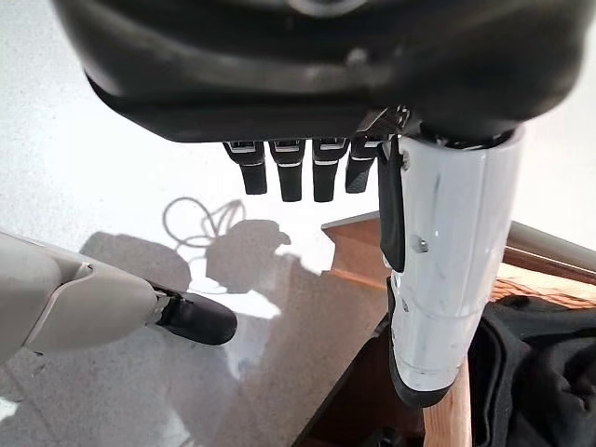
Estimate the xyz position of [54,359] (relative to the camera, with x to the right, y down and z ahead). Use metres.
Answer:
(-0.359, 0.201, 0.426)

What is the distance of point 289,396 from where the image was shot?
1.646 ft

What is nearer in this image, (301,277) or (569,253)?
(569,253)

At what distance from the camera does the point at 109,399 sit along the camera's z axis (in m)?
0.43

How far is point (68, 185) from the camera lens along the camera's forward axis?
481 mm

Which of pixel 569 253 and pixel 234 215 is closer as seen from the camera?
pixel 569 253

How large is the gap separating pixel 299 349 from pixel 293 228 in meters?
0.21

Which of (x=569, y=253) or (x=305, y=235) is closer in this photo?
(x=569, y=253)

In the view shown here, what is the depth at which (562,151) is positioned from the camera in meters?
0.79

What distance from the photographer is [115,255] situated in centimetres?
47.8

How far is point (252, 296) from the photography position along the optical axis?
52.1 centimetres

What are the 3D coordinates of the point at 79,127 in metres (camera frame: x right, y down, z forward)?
(-0.381, -0.156, 0.504)

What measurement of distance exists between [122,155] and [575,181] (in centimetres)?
106.2

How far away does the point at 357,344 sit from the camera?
21.60 inches

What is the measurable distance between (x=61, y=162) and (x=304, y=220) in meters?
0.42

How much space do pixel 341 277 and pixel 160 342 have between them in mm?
322

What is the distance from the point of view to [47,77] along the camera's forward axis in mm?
507

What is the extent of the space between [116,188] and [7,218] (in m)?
0.15

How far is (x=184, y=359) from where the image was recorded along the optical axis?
0.47 m

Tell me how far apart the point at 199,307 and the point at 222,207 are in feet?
0.59

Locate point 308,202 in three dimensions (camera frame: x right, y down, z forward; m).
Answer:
(0.005, -0.033, 0.591)
